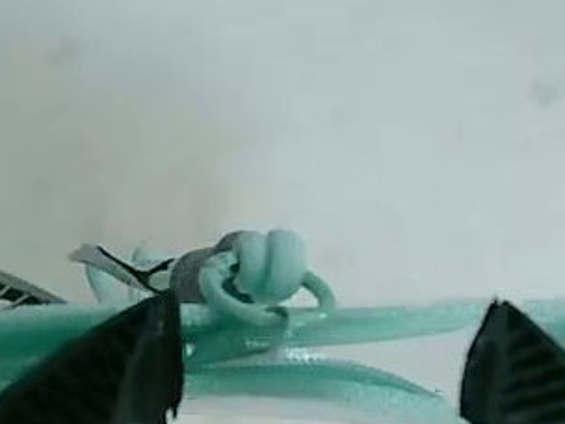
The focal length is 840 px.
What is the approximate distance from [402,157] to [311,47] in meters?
0.07

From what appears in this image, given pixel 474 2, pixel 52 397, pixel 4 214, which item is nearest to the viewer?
pixel 52 397

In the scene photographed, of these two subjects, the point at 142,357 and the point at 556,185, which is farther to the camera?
the point at 556,185

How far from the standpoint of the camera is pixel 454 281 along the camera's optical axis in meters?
0.39

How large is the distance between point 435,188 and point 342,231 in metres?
0.05

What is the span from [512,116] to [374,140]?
0.07 m

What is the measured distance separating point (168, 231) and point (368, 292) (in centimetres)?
9.4

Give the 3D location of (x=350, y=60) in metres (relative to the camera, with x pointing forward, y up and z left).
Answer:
(0.412, 0.075, -0.033)

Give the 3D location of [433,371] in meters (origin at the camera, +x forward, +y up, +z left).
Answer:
(0.374, -0.070, -0.066)

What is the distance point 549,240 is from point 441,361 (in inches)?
3.26

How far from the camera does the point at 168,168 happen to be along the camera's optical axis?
0.38 metres

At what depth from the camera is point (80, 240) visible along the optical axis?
14.03 inches

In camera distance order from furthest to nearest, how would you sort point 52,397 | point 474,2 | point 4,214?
1. point 474,2
2. point 4,214
3. point 52,397

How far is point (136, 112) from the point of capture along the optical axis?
0.38 meters

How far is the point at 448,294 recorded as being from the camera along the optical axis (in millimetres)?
386

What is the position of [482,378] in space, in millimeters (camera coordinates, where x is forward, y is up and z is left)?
(123, -24, -29)

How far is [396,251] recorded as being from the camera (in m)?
0.39

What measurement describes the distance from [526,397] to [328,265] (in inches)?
10.63

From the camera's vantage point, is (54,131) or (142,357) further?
(54,131)

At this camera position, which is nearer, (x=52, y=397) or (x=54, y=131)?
(x=52, y=397)

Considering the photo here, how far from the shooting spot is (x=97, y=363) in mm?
116

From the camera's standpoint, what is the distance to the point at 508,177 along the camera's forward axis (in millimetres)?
412

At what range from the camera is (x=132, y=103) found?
0.38 meters
